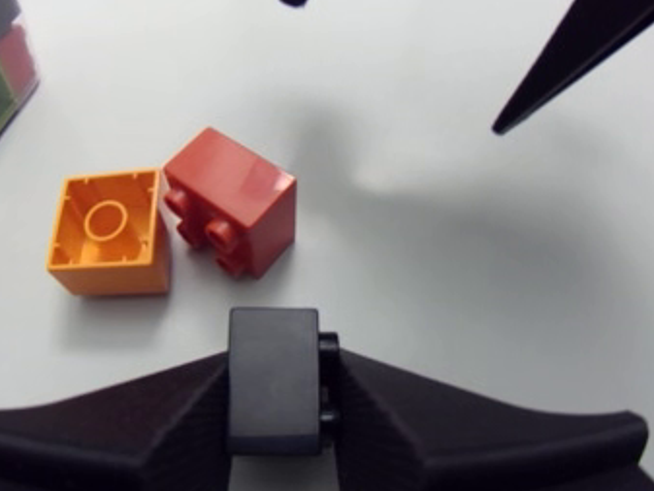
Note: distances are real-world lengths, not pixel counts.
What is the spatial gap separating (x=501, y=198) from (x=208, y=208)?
0.105 meters

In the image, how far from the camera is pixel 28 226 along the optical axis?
13.2 cm

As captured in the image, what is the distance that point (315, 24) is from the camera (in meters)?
0.195

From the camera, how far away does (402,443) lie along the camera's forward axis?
0.154 ft

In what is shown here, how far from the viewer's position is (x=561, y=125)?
177 millimetres

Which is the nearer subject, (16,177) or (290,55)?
(16,177)

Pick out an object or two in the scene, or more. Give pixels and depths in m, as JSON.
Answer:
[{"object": "black brick", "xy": [270, 377], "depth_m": 0.090}]

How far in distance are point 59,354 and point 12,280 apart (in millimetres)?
35

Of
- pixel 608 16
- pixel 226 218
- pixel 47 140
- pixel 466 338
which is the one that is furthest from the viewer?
pixel 47 140

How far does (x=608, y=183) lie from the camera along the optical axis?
0.164 metres

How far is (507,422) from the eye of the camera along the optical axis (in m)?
0.049

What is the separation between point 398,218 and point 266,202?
5.4 cm

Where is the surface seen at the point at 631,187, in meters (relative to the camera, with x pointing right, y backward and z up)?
(0.140, -0.165, 0.026)

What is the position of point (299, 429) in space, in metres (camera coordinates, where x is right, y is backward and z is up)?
(-0.005, -0.085, -0.038)

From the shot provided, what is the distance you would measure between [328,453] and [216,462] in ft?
0.136

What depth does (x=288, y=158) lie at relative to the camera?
0.503ft

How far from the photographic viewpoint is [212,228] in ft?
0.347

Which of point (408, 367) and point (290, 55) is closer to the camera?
point (408, 367)
